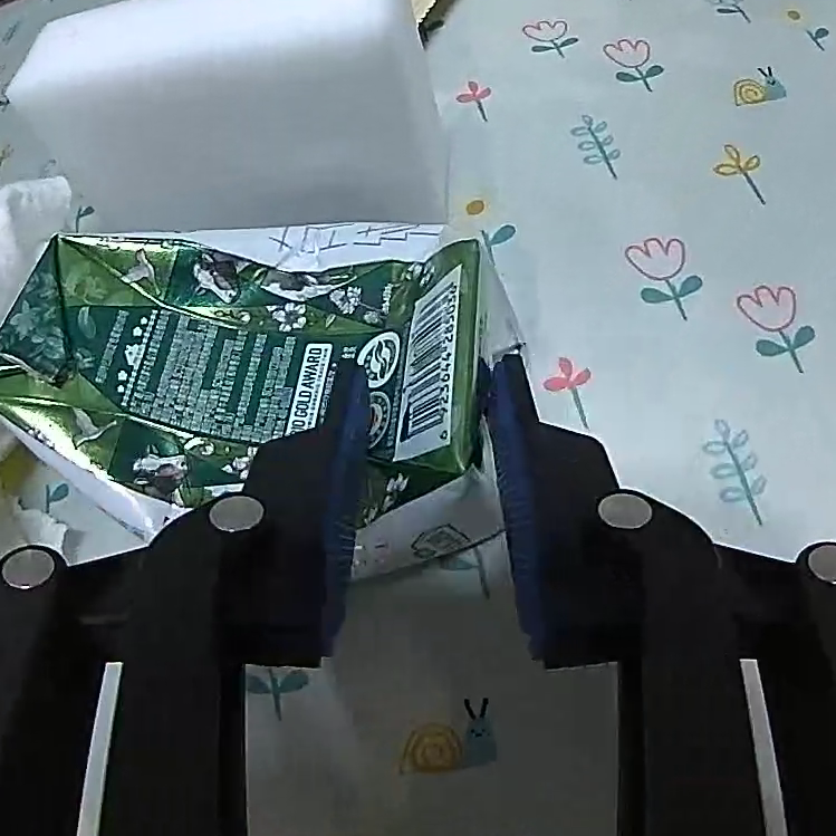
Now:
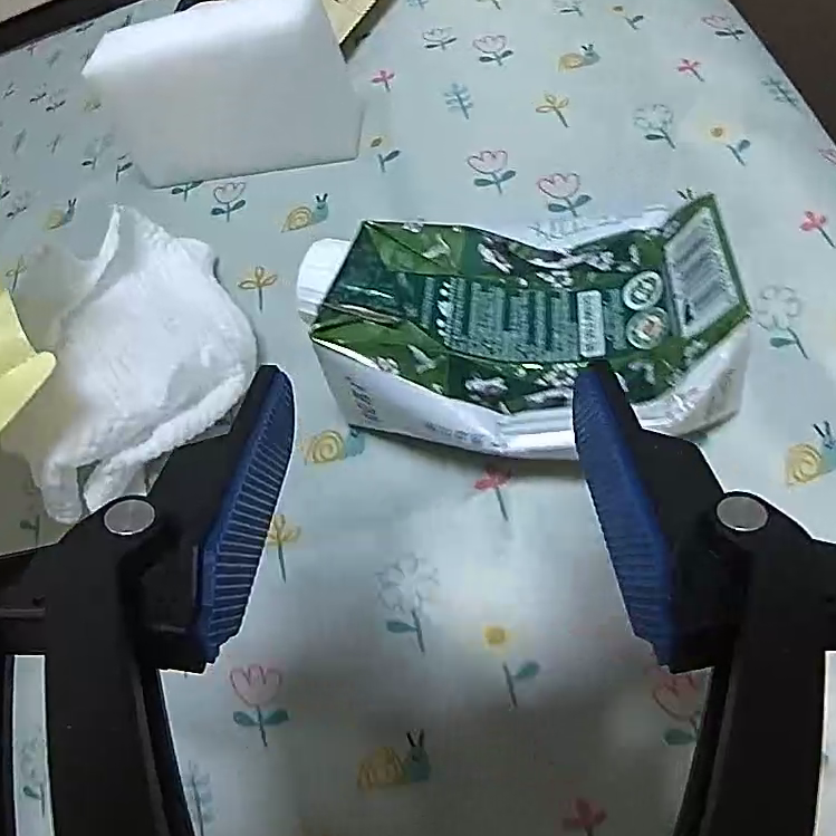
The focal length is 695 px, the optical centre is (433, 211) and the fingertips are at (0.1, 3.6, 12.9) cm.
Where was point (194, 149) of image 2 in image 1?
[190, 204]
